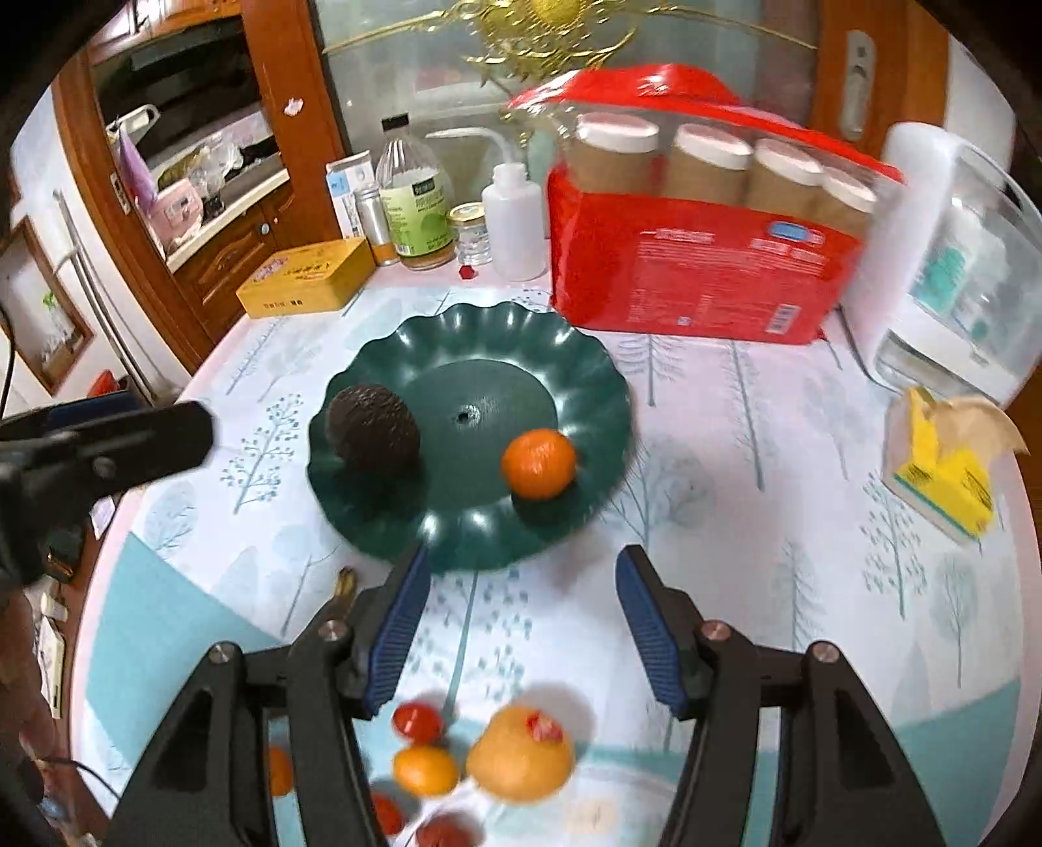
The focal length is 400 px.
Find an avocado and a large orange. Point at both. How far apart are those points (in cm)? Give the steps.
Avocado: at (370, 427), depth ≈ 24.0 cm
Large orange: at (537, 466), depth ≈ 22.9 cm
Offset in the image plane ≈ 10.8 cm
Depth offset = 24.0 - 22.9 = 1.1 cm
Total distance = √(offset in the image plane² + depth offset²) = √(10.8² + 1.1²) = 10.9 cm
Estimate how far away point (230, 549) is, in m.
0.250
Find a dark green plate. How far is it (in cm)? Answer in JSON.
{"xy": [479, 378], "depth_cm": 31.4}
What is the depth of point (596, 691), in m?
0.189
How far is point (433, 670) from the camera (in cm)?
20.2
